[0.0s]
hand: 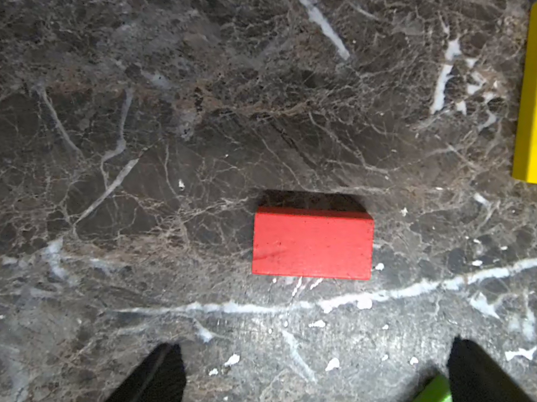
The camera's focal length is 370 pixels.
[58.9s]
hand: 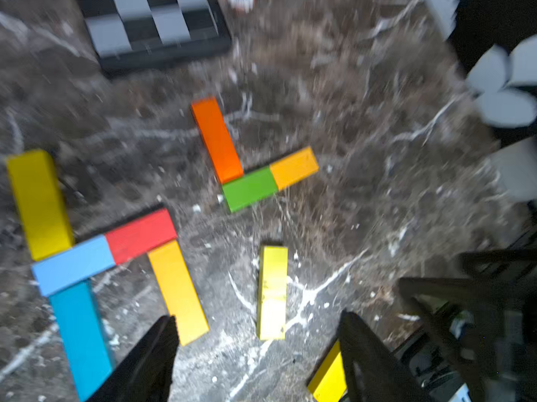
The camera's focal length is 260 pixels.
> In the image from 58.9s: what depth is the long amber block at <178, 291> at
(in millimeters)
Roughly 250 mm from the viewpoint.
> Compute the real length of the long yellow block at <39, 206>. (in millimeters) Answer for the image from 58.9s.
I'd guess 93 mm.
